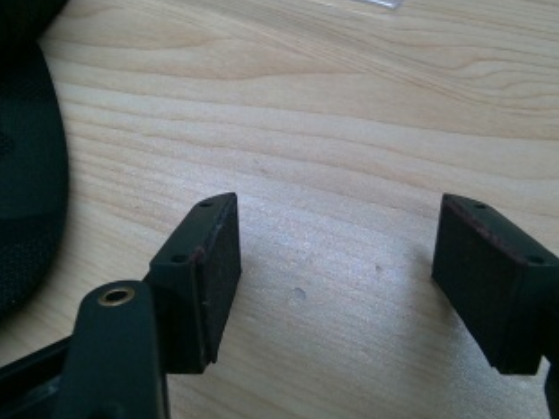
sensor-to-spot at [346, 391] distance: 0.10 m.
the spot at [274, 171] depth: 0.13 m.
farther from lens, the spot at [369, 142] or the spot at [49, 340]: The spot at [369, 142].
the spot at [346, 391] to the spot at [333, 38] dist: 0.13 m.
camera range to the spot at [311, 135]: 0.14 m.
viewer distance to the spot at [333, 38]: 0.16 m.
measured depth of the spot at [0, 338]: 0.11 m.
